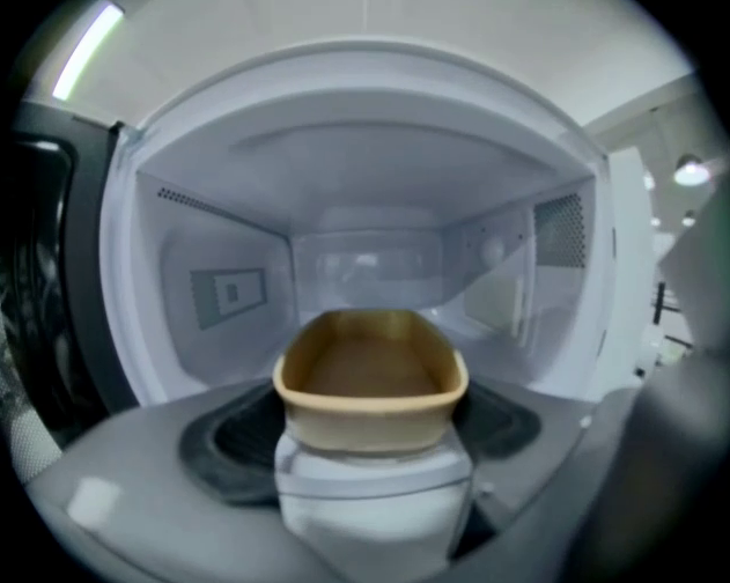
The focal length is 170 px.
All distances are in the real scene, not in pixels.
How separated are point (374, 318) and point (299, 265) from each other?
7.48 inches

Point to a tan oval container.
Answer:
(369, 384)

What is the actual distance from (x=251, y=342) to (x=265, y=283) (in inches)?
3.64

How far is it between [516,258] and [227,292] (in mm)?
315

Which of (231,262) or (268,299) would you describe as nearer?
(231,262)

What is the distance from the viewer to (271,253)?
10.27 inches

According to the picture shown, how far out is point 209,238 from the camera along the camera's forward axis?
0.132 metres

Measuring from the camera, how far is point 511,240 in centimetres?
14.7

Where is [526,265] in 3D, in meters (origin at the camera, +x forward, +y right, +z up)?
(0.130, 0.155, 0.026)

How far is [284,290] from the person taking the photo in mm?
305

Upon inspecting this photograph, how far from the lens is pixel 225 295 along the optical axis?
16.5 cm

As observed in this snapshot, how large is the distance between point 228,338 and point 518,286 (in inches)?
12.60

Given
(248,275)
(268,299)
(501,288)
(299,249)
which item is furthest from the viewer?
(299,249)

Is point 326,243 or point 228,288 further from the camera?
point 326,243

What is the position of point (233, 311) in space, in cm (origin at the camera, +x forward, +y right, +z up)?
(17.9, -15.7, -2.4)

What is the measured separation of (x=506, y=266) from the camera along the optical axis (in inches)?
6.31

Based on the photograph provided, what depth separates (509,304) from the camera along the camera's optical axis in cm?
15.8

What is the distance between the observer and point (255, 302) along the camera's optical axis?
22.5cm
